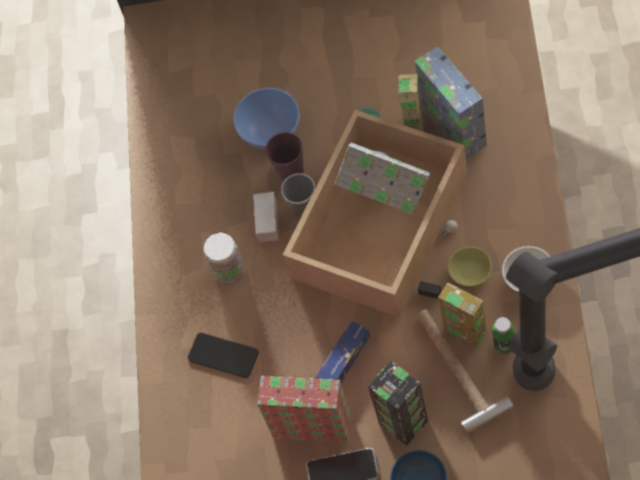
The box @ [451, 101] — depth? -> The depth is 12.0 ft.
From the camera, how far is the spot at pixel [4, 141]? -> Maybe 16.4 ft.
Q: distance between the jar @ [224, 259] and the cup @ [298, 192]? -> Best guess: 0.9 ft.
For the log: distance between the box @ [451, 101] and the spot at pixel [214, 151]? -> The distance is about 1.9 ft.
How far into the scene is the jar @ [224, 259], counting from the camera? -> I'd say 12.0 ft.
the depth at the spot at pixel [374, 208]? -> 12.4 ft.
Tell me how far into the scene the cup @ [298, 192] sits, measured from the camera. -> Close to 12.5 ft.
